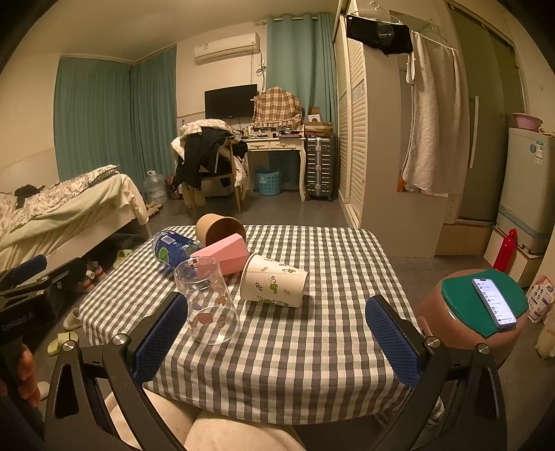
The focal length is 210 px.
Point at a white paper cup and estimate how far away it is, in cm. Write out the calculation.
Pixel: (269, 281)
Edge pixels: (242, 275), (304, 288)
Apparent size = sqrt((304 - 242)**2 + (288 - 275)**2) = 63 px
True size ~ 8.1 cm
Distance = focal length * true size / apparent size = 210 * 8.1 / 63 = 27.0 cm
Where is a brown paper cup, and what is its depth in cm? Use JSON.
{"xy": [212, 227], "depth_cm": 38.5}
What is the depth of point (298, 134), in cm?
208.1
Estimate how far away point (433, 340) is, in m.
0.060
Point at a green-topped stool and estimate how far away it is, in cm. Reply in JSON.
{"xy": [451, 314], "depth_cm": 29.0}
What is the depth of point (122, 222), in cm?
128.2
